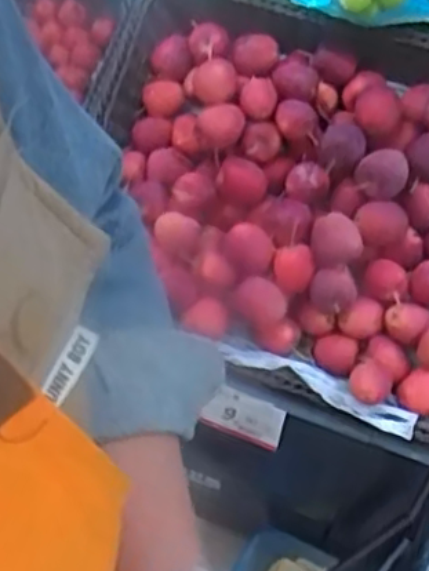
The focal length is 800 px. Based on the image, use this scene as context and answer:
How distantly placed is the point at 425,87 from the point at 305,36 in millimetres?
153

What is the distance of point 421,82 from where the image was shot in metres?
0.875

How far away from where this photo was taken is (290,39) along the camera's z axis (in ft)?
3.065

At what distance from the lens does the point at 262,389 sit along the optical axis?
2.703 feet

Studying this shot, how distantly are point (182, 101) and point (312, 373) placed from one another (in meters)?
0.337

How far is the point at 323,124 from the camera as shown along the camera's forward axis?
0.865 metres

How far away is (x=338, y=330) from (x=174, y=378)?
1.698 ft

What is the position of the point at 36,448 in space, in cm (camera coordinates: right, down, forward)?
(-4.6, 4.2, 20.5)

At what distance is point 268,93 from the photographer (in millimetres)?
874

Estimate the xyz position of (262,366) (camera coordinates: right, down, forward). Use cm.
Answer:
(4.9, 8.2, 82.0)

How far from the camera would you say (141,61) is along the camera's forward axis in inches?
37.46

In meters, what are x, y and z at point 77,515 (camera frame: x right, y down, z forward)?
(-0.039, 0.065, 0.225)

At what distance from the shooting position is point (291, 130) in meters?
0.843

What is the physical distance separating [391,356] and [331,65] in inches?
12.50

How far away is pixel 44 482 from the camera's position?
0.692 ft

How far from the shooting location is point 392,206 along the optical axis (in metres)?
0.823

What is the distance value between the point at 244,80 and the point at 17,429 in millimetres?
743

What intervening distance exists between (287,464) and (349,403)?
296mm
